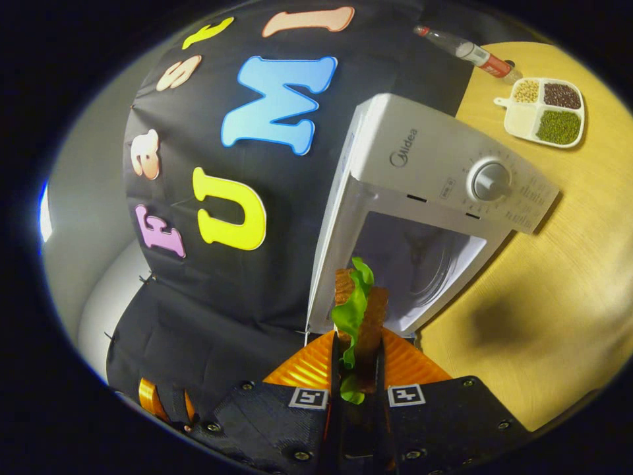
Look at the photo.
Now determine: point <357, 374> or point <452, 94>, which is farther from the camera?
Point <452, 94>.
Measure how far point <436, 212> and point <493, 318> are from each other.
Approx. 22.5 centimetres.
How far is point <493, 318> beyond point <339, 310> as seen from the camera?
Approx. 8.8 centimetres.
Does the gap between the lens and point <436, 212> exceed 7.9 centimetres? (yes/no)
Yes.
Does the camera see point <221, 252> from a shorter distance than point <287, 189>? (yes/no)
No.
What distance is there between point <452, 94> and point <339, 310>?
Approx. 56.6 centimetres.
